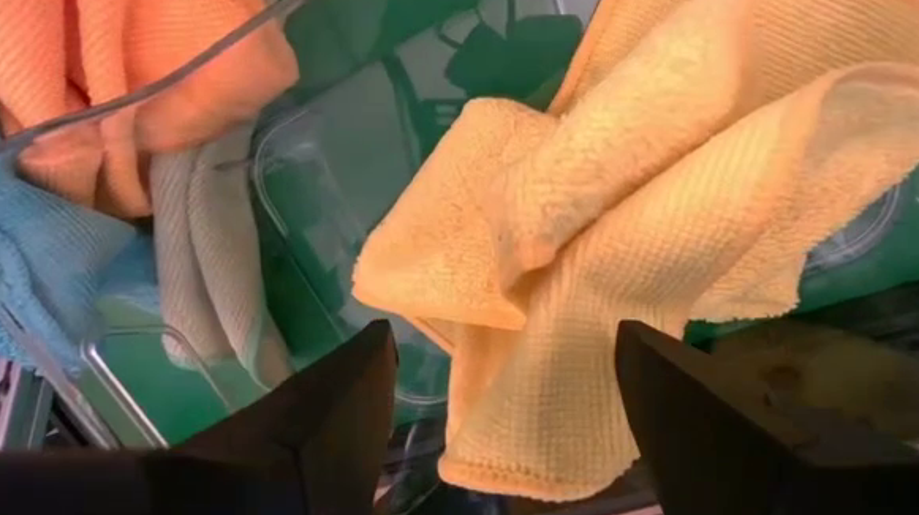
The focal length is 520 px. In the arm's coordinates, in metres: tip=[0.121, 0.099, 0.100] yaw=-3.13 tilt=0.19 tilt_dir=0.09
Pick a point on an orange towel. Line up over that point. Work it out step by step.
Orange towel: at (68, 38)
Spot straight below the gripper: (523, 308)
Gap right in the picture ≈ -0.133 m
Gap up in the picture ≈ 0.064 m
Picture right, in the arm's axes = (cos(yaw), sin(yaw)) = (cos(-3.13), sin(-3.13)) = (-1.000, -0.012)
Picture up, in the arm's axes = (-sin(yaw), cos(yaw)) = (0.012, -1.000)
Move = gap right · picture right + gap up · picture up = -0.133 · (-1.000, -0.012) + 0.064 · (0.012, -1.000) = (0.134, -0.062) m
New position = tip + move = (0.121, 0.099) + (0.134, -0.062) = (0.255, 0.037) m
Length of the move = √(0.134² + (-0.062)²) = 0.148 m
Already lined up (within 0.02 m)? 0.148 ≥ 0.02, so no
